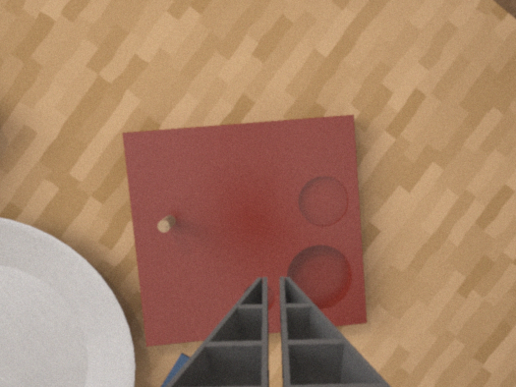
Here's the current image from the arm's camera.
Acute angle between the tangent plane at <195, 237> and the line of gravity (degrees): 90°
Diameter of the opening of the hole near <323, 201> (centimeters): 3.9 centimetres
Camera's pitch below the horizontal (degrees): 85°
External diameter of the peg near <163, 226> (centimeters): 0.9 centimetres
